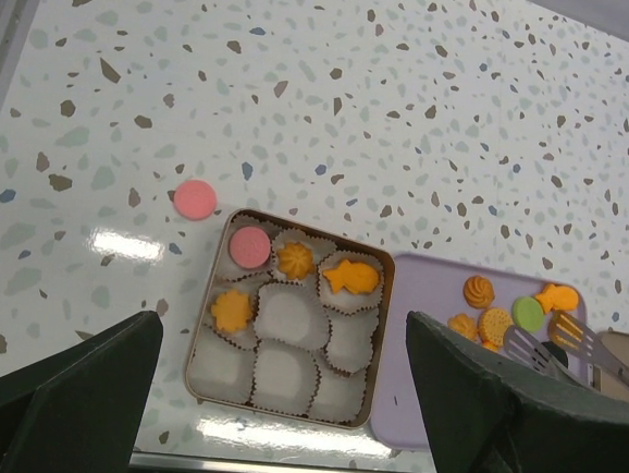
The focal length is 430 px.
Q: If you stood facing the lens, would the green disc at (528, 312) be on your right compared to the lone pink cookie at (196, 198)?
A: no
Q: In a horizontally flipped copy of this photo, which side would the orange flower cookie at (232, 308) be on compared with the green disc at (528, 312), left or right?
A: right
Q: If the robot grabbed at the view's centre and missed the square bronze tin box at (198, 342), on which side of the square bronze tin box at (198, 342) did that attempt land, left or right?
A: right
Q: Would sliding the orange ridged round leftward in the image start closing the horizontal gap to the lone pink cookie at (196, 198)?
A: yes
